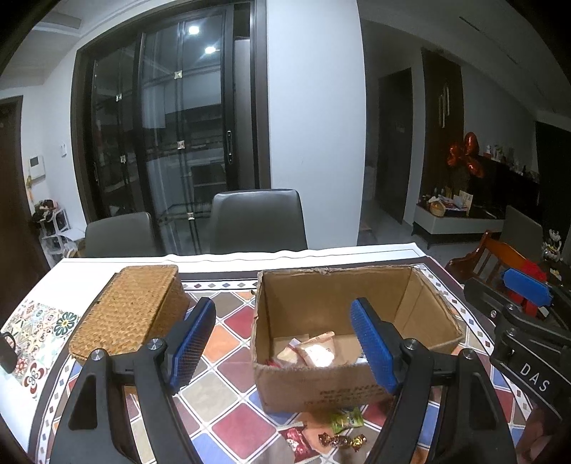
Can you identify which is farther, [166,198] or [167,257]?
[166,198]

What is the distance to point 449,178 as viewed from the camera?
6.586ft

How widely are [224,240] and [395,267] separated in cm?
72.1

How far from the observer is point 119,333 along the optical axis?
24.7cm

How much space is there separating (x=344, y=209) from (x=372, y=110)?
2589mm

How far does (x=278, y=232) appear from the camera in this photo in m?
0.886

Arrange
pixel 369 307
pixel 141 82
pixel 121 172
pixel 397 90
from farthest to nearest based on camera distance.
1. pixel 397 90
2. pixel 121 172
3. pixel 141 82
4. pixel 369 307

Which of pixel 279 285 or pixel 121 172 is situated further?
pixel 121 172

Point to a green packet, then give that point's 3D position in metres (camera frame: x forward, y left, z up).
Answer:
(346, 418), at (0.216, -0.086, -0.236)

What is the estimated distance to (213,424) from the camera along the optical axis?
0.217 metres

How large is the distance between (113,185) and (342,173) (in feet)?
5.769

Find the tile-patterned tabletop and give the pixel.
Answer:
(228, 393)

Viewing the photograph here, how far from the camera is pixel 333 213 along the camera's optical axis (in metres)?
1.420

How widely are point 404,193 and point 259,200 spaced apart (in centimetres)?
241.9

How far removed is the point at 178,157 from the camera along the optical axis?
129.3 centimetres

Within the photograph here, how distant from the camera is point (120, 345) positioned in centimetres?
22.7

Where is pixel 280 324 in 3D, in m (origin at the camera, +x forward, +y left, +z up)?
(0.343, 0.003, -0.133)

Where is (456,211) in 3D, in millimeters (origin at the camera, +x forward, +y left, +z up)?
(1847, -1911, 345)

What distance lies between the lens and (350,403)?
225 millimetres
